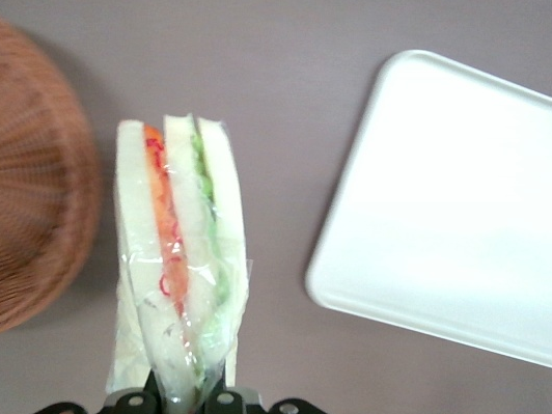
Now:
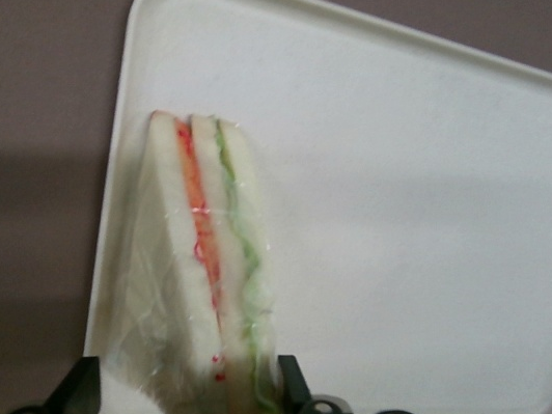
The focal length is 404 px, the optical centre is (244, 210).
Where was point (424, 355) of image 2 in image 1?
[508, 299]
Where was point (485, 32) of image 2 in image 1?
out of view
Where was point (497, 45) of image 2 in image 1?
out of view
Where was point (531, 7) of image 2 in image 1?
out of view
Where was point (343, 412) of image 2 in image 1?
on the gripper
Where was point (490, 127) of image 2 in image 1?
out of view
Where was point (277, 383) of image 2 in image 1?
on the gripper
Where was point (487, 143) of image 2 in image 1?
out of view
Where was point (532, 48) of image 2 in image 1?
out of view
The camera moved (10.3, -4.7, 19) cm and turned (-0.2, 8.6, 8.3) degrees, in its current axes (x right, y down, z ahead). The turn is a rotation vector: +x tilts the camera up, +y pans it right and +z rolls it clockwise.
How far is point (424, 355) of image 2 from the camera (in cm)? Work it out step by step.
Match in image 1: (508, 299)
Lens distortion: small
Corrected for the turn = (508, 299) rotated by (0.2, -8.6, -8.3) degrees = (438, 259)
Parallax in y = 259 - 355 = -96 px
Pixels from centre = 259 - 210 = 49 px
Depth = (focal length · move down - pixels from centre · move ahead) / parallax = (404 · (-4.7) - 49 · 19) / (-96) = (-1898.8 - 931) / (-96) = -2829.8 / (-96) = 29.5 cm
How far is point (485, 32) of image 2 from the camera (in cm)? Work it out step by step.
Match in image 1: out of view, so can't triangulate
Depth by eye ≈ 25.1 cm
